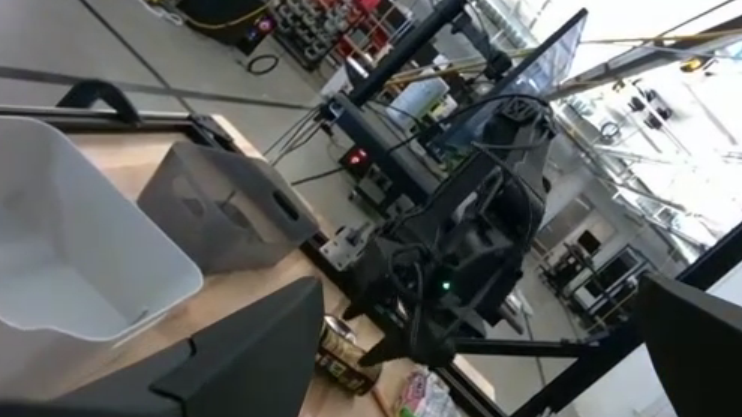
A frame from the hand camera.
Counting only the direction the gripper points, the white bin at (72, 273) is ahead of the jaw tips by 26.0 centimetres.
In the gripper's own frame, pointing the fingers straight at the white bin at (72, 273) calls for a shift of 31.6 centimetres to the left and 13.1 centimetres down.
